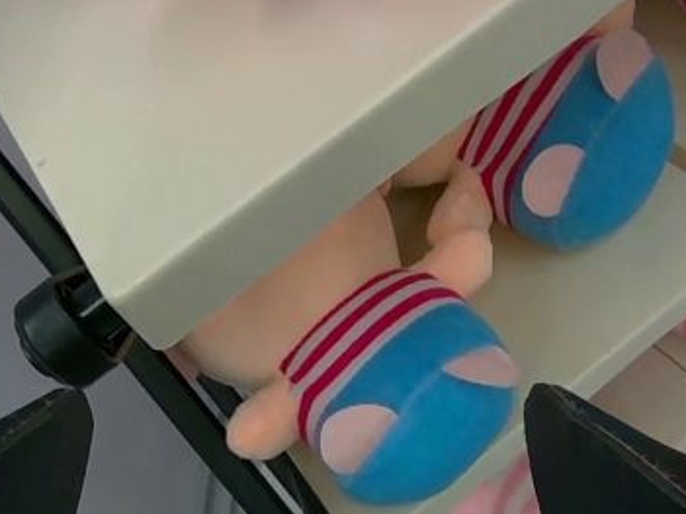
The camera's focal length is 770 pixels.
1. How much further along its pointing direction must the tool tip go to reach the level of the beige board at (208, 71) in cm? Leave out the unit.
8.3
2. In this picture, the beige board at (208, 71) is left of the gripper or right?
left
